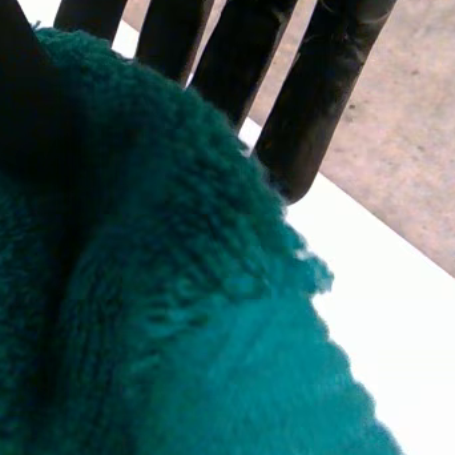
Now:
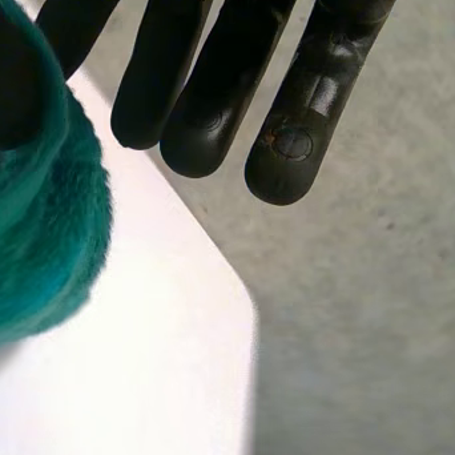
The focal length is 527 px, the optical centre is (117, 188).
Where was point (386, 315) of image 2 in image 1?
out of view
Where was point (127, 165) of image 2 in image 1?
[421, 287]
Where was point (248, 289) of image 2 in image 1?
out of view
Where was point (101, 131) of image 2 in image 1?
[377, 249]
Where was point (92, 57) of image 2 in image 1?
[328, 160]
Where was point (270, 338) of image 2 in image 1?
out of view
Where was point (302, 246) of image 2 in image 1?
out of view
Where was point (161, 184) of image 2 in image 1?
out of view
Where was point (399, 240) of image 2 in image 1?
out of view
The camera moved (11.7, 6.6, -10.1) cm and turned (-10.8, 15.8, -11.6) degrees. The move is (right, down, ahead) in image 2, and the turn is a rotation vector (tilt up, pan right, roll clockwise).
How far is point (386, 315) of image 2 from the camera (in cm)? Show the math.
Same point in image 1: out of view, so can't triangulate
Estimated depth ~ 72.2 cm
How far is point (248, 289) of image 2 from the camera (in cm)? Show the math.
Same point in image 1: out of view, so can't triangulate
Estimated depth ~ 76.3 cm
